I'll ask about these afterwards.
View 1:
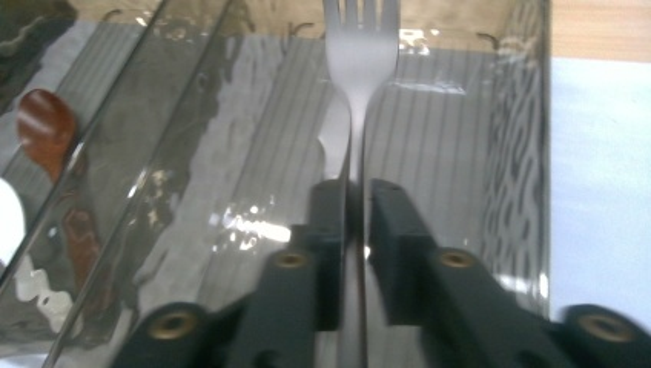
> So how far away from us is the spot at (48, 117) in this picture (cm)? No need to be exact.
24
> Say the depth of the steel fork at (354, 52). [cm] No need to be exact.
9
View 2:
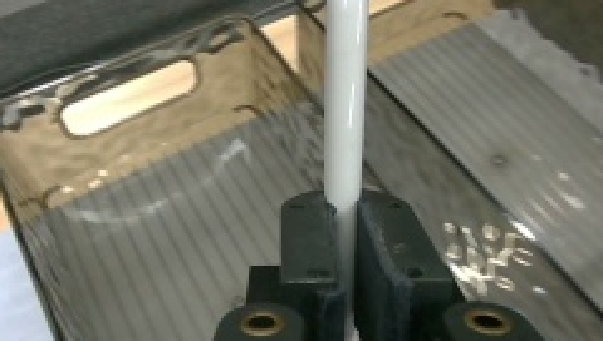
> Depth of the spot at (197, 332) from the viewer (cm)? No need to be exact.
28
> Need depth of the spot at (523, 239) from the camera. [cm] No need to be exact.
23
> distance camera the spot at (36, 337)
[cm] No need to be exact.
28
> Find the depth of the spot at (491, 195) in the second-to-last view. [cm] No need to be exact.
17
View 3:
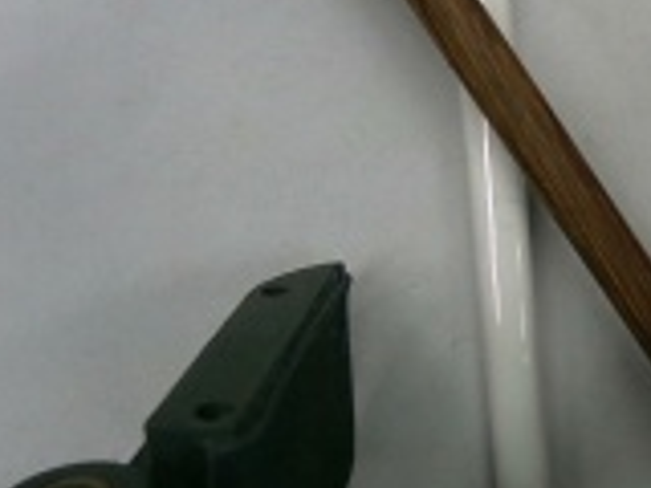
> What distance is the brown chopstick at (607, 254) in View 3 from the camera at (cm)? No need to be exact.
10
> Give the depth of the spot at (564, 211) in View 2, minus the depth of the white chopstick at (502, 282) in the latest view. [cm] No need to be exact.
22
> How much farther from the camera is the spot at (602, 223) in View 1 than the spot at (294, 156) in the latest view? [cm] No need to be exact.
7
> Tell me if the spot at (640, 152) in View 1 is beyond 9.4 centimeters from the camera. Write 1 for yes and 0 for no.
1
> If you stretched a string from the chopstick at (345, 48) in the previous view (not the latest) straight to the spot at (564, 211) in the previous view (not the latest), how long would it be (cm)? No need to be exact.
28
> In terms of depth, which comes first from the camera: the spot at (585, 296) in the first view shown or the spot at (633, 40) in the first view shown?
spot at (585, 296) in the first view shown
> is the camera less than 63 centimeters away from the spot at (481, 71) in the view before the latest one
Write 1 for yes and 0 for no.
1
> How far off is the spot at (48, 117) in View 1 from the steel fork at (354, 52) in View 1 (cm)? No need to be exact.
26
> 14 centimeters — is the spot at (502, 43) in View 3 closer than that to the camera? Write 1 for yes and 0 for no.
1
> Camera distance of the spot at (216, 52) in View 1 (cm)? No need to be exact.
23
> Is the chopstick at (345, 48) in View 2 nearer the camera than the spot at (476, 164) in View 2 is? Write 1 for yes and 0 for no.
1
